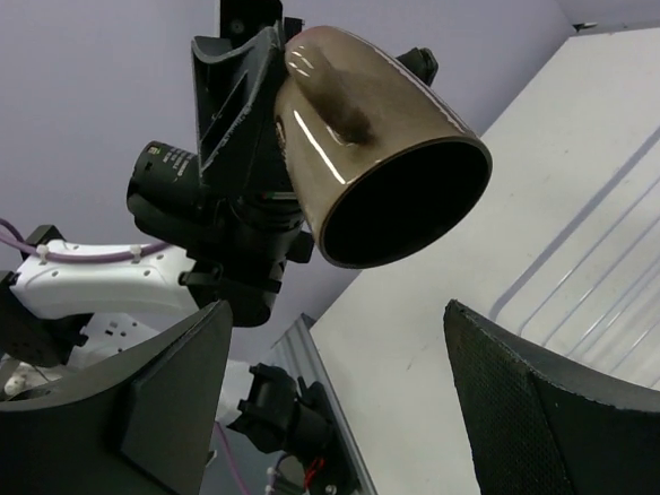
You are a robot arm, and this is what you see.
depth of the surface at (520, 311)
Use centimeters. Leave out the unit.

50.1

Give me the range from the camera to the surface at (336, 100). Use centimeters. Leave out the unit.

13.4

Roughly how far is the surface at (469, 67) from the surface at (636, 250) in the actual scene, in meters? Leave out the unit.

0.478

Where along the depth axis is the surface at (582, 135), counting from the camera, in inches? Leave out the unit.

23.5

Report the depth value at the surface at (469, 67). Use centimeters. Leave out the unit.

78.4

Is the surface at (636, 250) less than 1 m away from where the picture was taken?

yes

